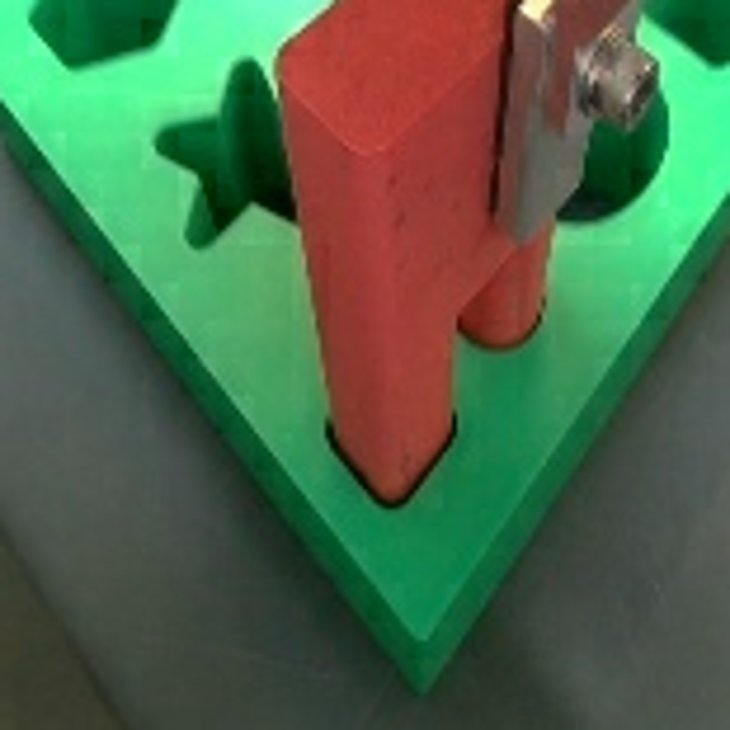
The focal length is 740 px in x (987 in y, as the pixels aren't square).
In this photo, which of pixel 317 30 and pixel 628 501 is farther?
pixel 628 501

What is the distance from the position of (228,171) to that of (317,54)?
5.29 inches

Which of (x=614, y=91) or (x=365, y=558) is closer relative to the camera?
(x=614, y=91)

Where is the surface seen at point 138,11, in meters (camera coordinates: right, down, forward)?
(-0.087, -0.103, 0.285)

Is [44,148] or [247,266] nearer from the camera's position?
[247,266]

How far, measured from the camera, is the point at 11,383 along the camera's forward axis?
255 mm

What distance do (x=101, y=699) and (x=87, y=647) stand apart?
1.8cm

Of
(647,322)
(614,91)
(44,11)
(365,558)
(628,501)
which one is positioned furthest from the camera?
(44,11)

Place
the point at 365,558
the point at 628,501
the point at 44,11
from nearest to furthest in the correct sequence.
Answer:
the point at 365,558 → the point at 628,501 → the point at 44,11

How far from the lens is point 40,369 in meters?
0.256

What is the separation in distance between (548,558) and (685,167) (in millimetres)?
97

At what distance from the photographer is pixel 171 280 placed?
20.6 cm

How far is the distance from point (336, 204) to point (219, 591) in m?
0.131

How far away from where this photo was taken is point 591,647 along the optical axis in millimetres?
210

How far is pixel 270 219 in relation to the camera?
21.2 centimetres

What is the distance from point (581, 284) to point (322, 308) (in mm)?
85

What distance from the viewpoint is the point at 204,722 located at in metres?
0.211

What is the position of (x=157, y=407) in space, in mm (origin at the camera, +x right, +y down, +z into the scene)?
(-67, 10, 248)

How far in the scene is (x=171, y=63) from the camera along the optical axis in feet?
0.777

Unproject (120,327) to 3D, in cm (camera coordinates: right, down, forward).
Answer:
(-8.3, -1.0, 26.0)

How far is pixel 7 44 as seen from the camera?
0.245 meters

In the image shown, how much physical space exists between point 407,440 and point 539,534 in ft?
0.254

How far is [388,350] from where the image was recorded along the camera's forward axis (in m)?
0.139
